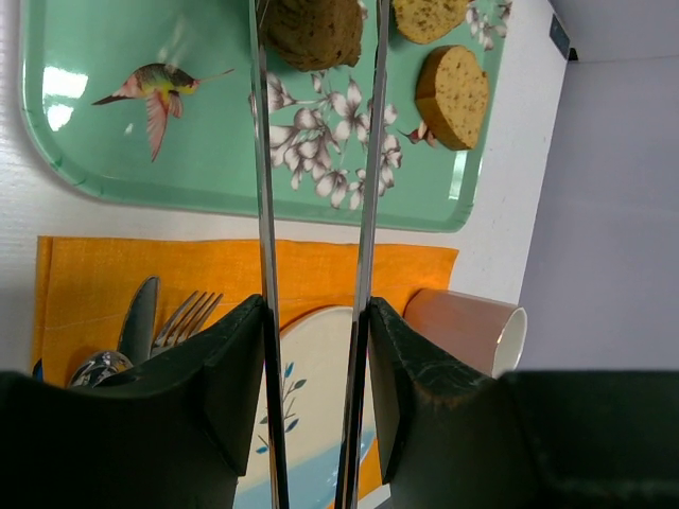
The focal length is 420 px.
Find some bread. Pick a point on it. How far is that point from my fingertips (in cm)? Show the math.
Where the fingertips would meet: pixel (316, 305), depth ≈ 14.9 cm
Bread: pixel (451, 92), depth ≈ 39.5 cm
Ahead = object depth − fingertip depth = 39.5 − 14.9 = 24.6 cm
Right of the fingertips ≈ 12.0 cm
Down from the fingertips ≈ -17.5 cm
Distance = √(ahead² + right² + down²) = √(24.6² + 12.0² + (-17.5)²) = 32.5 cm
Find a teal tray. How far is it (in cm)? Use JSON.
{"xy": [83, 47], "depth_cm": 19.4}
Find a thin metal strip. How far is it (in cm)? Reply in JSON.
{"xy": [354, 418], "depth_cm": 12.8}
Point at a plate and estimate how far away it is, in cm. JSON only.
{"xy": [314, 344], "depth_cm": 34.8}
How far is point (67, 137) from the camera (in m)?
0.197
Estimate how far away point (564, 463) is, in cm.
3.3
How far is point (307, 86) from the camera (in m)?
0.296
